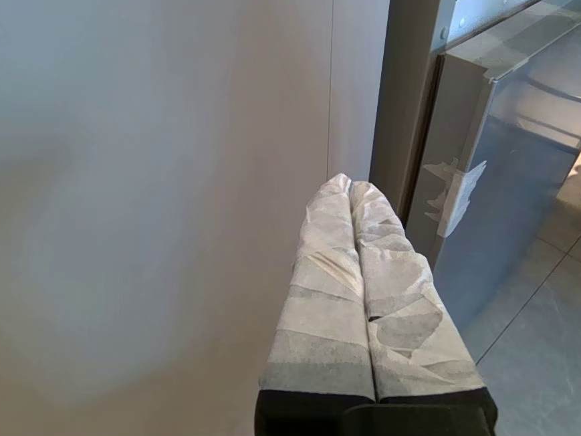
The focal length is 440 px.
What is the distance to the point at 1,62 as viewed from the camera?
0.177m

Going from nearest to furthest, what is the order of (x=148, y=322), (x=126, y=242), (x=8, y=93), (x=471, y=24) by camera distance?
(x=8, y=93)
(x=126, y=242)
(x=148, y=322)
(x=471, y=24)

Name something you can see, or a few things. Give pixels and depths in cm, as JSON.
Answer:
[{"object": "beige cabinet panel", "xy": [83, 172], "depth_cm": 22.6}]

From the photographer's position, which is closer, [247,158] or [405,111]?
[247,158]

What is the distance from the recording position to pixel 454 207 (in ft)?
1.457

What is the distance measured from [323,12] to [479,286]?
0.681m

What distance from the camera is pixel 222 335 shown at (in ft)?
1.362

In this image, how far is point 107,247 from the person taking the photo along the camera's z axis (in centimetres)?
26.2

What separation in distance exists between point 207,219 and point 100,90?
0.124 metres

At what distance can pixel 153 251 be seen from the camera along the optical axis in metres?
0.291

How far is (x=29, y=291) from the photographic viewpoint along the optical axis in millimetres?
240

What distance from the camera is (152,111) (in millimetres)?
236

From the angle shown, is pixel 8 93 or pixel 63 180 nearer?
pixel 8 93

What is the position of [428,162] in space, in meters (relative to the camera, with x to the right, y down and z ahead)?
(0.145, -0.058, 0.454)

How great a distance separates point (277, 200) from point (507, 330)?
35.71 inches

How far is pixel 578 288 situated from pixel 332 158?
104.8 cm

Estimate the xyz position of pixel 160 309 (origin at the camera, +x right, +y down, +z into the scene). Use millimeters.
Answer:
(-97, 68, 328)

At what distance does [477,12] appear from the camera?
39.7 cm
